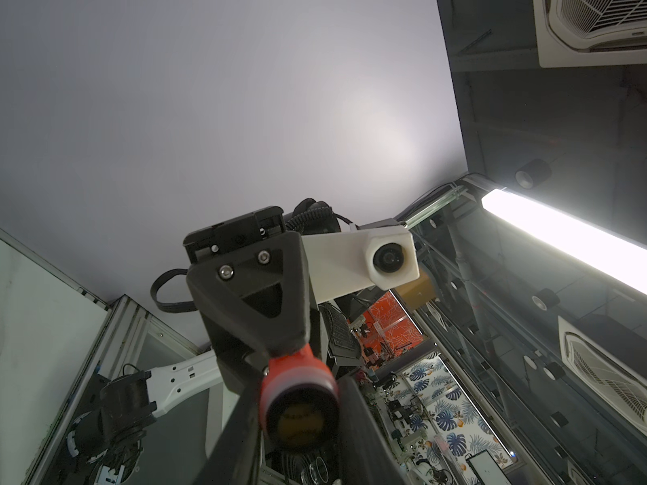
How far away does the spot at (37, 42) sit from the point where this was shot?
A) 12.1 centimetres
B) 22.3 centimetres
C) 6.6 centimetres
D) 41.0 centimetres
D) 41.0 centimetres
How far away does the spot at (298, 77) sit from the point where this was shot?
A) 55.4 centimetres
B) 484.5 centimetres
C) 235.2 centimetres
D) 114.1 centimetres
A) 55.4 centimetres
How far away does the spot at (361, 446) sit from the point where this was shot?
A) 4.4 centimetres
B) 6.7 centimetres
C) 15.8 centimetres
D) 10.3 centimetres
B) 6.7 centimetres
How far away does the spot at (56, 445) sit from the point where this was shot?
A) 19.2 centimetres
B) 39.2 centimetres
B) 39.2 centimetres
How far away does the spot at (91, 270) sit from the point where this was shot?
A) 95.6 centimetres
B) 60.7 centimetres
B) 60.7 centimetres
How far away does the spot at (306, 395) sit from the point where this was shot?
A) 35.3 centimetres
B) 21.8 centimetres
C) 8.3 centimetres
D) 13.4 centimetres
C) 8.3 centimetres
